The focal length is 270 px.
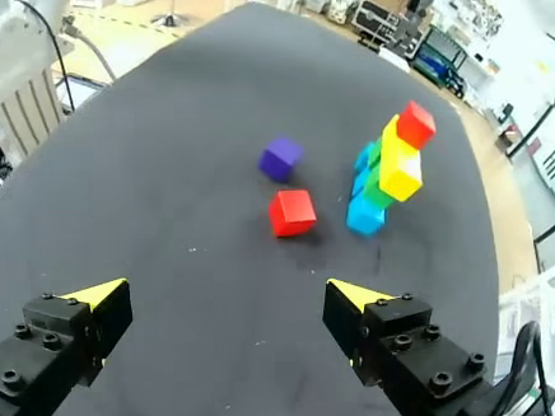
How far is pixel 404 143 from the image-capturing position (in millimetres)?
236

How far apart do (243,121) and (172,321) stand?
0.759ft

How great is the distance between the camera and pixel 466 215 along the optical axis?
372 millimetres

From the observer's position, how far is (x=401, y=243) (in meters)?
0.289

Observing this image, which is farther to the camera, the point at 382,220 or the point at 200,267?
the point at 382,220

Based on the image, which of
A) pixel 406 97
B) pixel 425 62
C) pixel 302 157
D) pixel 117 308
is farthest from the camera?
pixel 425 62

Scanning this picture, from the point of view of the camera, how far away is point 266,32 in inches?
18.72

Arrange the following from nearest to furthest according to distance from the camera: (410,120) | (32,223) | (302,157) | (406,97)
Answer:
(32,223) < (410,120) < (302,157) < (406,97)

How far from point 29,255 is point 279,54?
478 mm

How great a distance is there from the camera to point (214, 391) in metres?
0.160

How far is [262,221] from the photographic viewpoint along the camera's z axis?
24.6 centimetres

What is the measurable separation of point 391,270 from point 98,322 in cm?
26.9

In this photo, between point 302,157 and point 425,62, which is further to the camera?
point 425,62

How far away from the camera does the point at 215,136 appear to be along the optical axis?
0.280 metres

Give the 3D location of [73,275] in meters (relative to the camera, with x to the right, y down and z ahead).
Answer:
(-0.157, 0.057, 0.162)

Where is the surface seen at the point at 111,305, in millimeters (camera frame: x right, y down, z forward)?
(-59, 37, 80)

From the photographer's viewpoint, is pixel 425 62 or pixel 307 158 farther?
pixel 425 62

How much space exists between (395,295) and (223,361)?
0.589 ft

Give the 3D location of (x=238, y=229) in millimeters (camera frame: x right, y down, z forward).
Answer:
(-34, 19, 234)

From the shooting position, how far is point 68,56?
1.372 m

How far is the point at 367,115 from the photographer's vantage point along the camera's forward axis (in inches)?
16.15

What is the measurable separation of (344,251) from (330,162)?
0.372ft

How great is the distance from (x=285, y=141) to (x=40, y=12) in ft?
1.740
